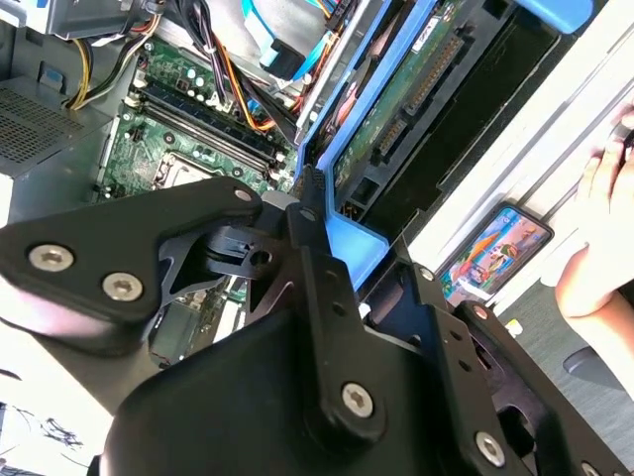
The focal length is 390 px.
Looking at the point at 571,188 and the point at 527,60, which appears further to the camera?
the point at 571,188

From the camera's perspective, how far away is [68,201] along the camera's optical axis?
1.264 feet

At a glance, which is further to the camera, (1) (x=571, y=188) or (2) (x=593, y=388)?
(2) (x=593, y=388)

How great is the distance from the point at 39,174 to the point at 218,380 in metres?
0.313

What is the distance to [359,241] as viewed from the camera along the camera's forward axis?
0.126m

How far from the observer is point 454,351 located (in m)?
0.087

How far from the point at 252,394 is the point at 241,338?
12 millimetres

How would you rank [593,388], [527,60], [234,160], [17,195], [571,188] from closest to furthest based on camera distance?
[527,60] < [17,195] < [234,160] < [571,188] < [593,388]

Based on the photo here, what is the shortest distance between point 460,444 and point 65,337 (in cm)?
6.7

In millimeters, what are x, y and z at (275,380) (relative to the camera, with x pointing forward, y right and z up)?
(68, -7, -25)

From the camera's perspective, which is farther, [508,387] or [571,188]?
[571,188]

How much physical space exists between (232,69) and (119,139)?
0.164 meters

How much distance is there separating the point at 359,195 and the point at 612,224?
40.8 cm

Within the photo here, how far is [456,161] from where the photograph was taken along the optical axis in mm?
117

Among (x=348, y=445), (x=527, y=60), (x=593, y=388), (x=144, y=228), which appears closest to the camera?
(x=348, y=445)

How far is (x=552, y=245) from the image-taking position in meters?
0.465

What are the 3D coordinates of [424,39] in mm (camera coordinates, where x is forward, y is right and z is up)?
(115, 32, 58)

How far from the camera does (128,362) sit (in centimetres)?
6.6

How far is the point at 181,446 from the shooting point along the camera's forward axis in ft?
0.172

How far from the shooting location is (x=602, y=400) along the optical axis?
1895 mm

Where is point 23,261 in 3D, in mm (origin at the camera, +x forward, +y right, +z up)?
(61, -46, -4)

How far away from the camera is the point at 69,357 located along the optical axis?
0.062 meters

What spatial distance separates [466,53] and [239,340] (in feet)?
0.304
